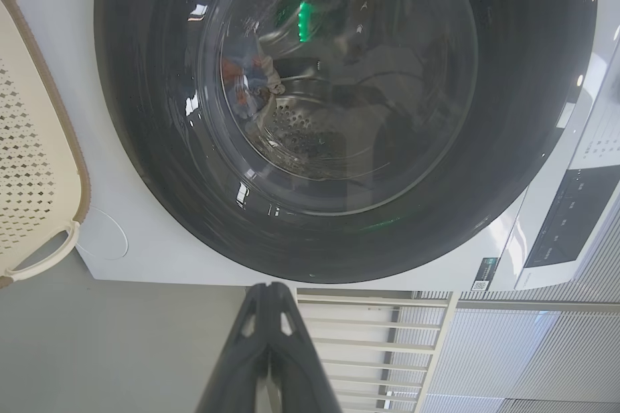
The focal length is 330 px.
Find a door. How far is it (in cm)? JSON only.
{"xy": [171, 167], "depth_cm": 38.8}
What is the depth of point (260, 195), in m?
0.443
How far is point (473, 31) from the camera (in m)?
0.301
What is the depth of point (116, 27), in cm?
30.4
